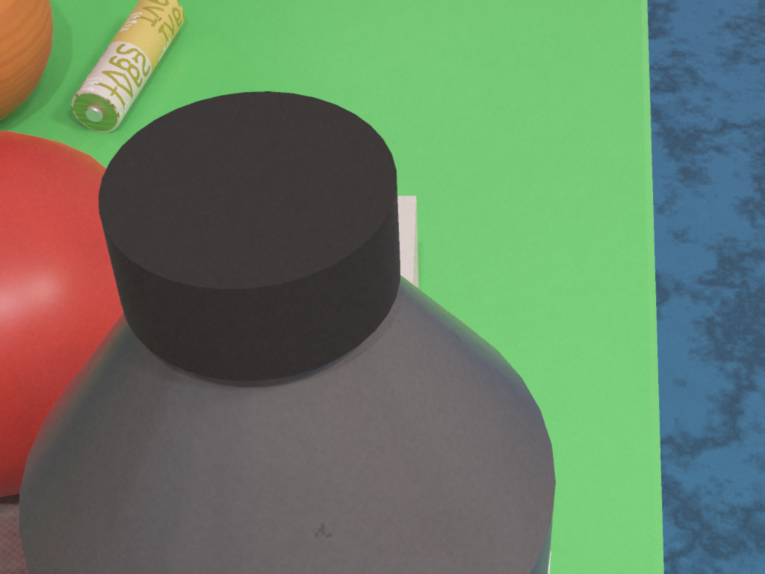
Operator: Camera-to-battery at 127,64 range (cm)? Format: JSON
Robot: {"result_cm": 39.7}
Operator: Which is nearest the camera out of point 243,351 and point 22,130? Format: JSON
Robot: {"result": "point 243,351"}
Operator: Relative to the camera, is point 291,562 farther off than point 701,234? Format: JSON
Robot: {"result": false}
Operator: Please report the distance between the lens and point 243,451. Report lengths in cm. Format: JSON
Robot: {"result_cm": 14.7}
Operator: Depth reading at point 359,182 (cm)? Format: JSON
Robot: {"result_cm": 14.3}
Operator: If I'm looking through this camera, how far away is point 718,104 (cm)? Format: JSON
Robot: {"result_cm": 163.9}
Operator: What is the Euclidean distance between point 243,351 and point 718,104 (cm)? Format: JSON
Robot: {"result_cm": 156.8}
